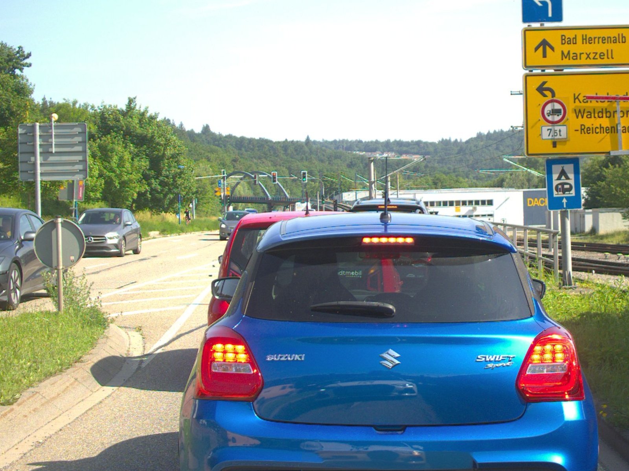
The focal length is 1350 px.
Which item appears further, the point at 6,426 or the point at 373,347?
the point at 6,426

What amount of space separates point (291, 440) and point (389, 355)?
0.50 m

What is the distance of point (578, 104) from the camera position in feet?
62.7

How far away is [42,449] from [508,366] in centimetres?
411

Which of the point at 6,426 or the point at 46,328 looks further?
the point at 46,328

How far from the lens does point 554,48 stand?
19114mm

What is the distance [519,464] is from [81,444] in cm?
422

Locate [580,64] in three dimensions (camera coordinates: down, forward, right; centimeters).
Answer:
(-242, 1910, 379)

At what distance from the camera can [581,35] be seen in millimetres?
19068

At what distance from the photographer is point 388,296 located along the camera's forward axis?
5.35 meters

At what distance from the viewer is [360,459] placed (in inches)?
205

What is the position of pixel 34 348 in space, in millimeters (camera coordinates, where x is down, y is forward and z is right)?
(1015, 12172, -2519)

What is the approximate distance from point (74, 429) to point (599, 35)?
39.4 feet

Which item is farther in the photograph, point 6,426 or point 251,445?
point 6,426

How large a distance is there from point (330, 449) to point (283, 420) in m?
0.22

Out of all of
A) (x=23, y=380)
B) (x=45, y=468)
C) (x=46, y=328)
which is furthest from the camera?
(x=46, y=328)

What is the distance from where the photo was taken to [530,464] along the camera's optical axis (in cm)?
520

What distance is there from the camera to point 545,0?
19.1 m

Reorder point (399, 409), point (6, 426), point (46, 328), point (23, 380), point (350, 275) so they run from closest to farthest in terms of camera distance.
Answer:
point (399, 409), point (350, 275), point (6, 426), point (23, 380), point (46, 328)

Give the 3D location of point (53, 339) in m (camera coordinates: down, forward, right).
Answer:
(0.98, 12.76, -2.46)

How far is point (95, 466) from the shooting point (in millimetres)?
7989

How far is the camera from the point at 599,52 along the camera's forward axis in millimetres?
19053

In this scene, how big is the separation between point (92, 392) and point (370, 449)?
5.94m
